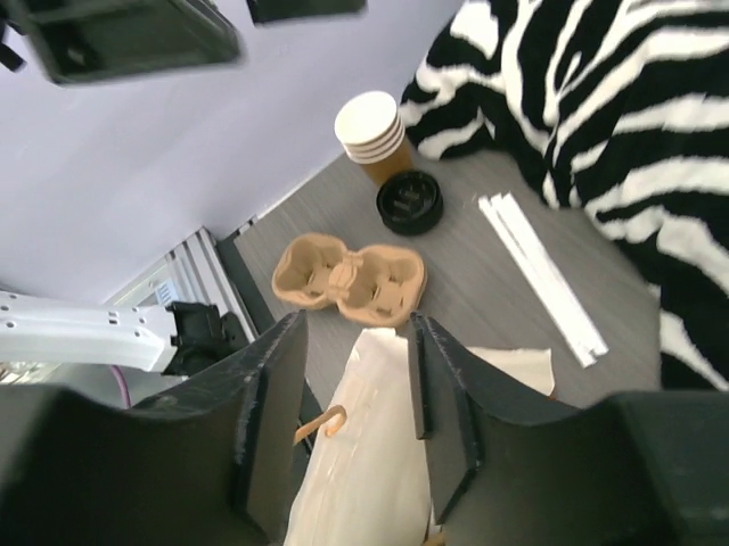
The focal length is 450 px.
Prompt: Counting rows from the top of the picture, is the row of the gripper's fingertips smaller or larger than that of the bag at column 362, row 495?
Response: smaller

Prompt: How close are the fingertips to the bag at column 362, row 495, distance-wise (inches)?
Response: 7.8 inches

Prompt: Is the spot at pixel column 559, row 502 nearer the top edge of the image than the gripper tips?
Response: no

